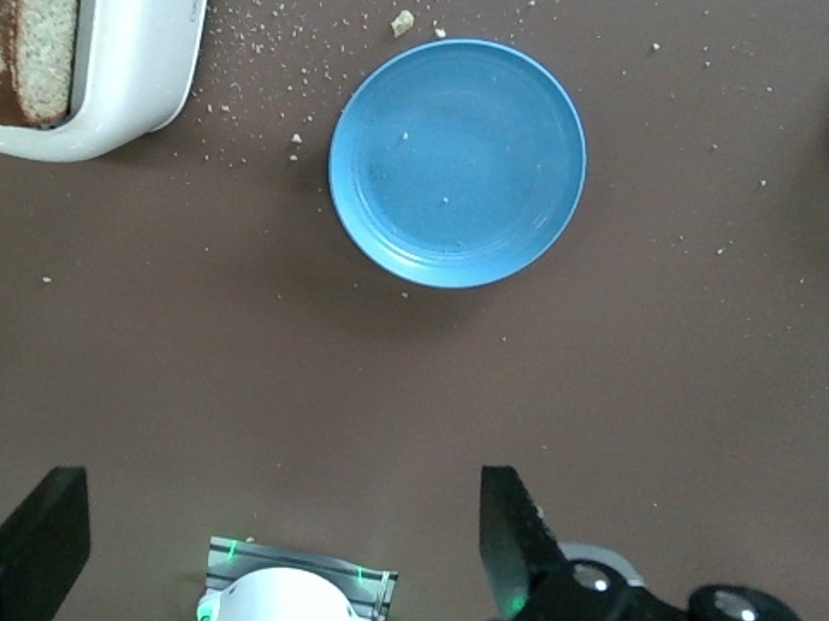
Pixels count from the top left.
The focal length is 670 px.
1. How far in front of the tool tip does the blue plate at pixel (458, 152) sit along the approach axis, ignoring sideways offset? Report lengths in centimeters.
38 cm
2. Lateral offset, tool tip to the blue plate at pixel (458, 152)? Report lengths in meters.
Right by 0.11 m
